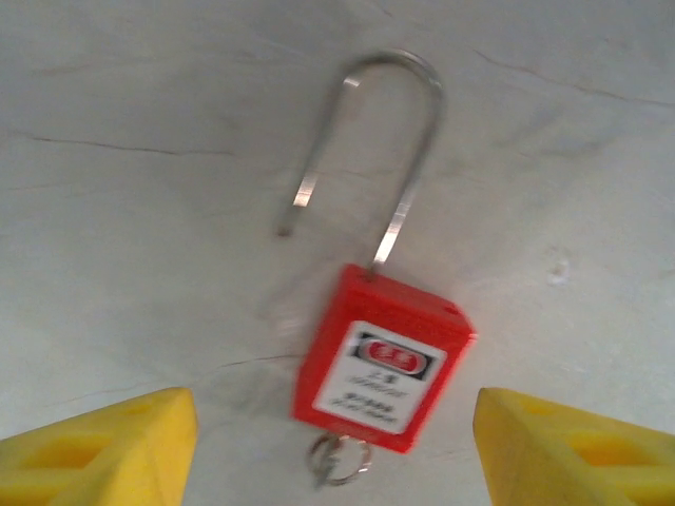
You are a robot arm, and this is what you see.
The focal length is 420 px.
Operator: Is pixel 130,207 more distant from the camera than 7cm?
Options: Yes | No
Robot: Yes
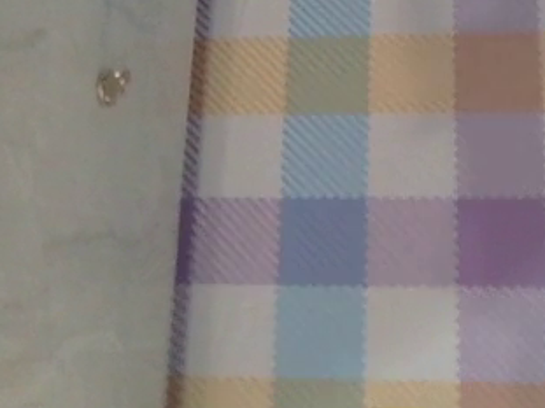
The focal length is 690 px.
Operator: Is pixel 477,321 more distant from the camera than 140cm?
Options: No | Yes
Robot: No
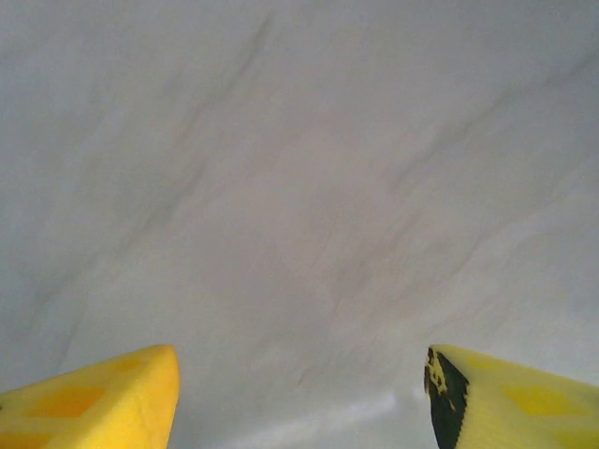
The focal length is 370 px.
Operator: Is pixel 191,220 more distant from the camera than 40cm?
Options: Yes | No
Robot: No
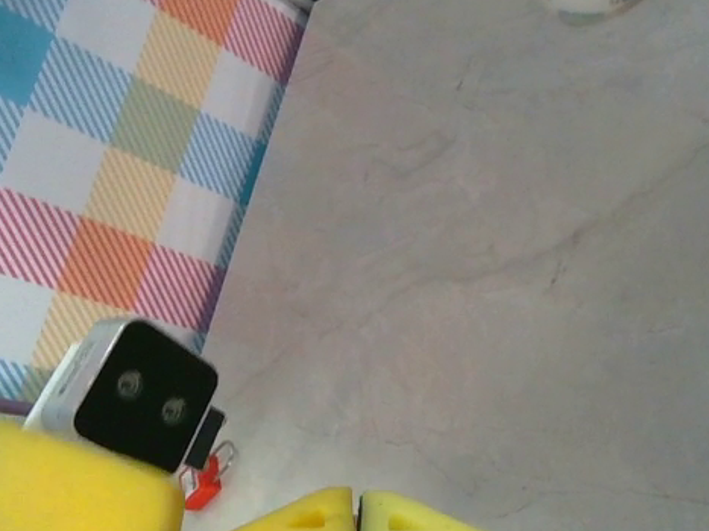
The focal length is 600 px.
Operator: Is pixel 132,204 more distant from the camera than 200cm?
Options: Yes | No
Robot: No
